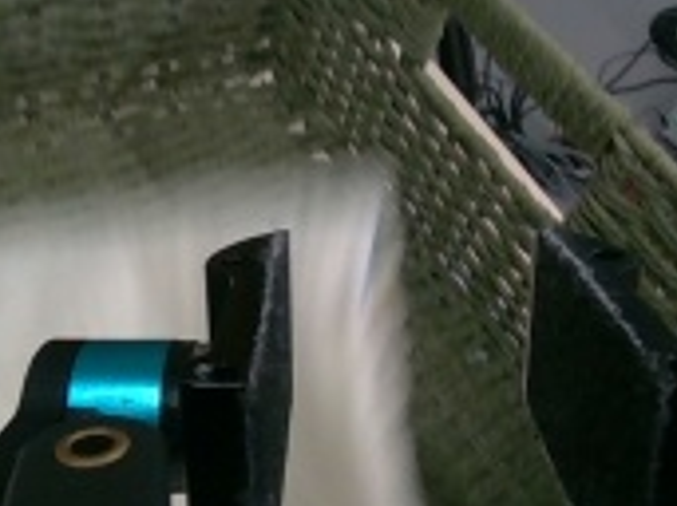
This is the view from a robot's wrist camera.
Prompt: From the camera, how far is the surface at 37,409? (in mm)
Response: Looks like 75mm.

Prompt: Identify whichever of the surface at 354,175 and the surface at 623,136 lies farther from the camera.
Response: The surface at 354,175.

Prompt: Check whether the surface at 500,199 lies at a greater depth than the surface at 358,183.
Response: No

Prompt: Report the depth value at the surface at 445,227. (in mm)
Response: I'd estimate 323mm.

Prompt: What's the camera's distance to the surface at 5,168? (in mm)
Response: About 331mm.

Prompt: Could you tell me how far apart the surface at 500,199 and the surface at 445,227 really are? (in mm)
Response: Around 34mm, point to point.

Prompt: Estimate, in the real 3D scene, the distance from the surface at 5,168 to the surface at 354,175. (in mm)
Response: approx 138mm

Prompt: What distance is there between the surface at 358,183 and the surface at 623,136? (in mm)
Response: approx 136mm

